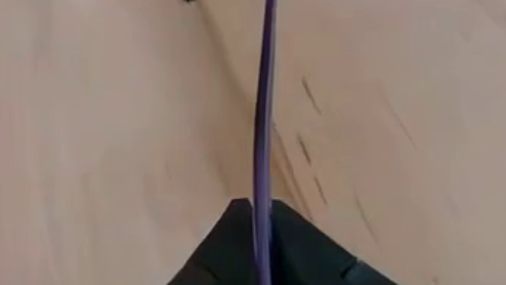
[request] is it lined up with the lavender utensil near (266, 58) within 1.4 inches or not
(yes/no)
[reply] Yes.
